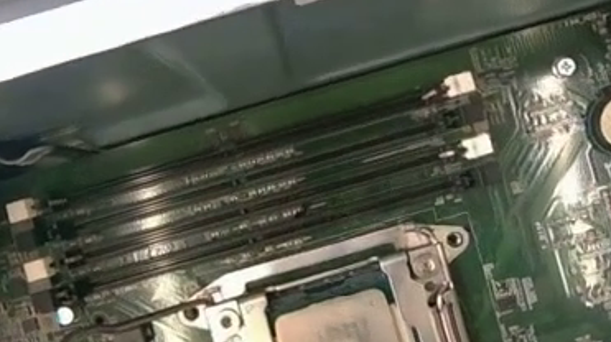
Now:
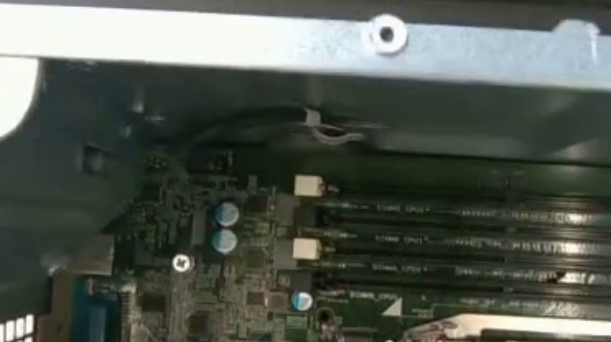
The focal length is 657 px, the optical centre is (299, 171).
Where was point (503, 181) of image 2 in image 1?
[220, 137]
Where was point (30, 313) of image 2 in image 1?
out of view
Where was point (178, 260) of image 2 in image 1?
out of view
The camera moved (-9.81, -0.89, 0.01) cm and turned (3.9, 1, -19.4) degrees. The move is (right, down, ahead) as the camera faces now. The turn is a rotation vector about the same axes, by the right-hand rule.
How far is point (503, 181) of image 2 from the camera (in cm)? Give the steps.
Same point in image 1: (220, 137)
Lens distortion: small
Without the rotation = (220, 137) rotated by (-3.9, -1, 19.4) degrees = (217, 155)
Parallax in x = 217 - 503 = -286 px
Pixels from centre = 217 - 299 = -82 px
Depth = (focal length * move right - pixels from centre * move ahead) / parallax = (657 * (-9.81) - (-82) * 0.01) / (-286) = (-6445.17 - (-0.82)) / (-286) = -6444.35 / (-286) = 22.5 cm
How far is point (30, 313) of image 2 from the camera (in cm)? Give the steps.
Same point in image 1: out of view, so can't triangulate
Depth by eye: about 18.2 cm
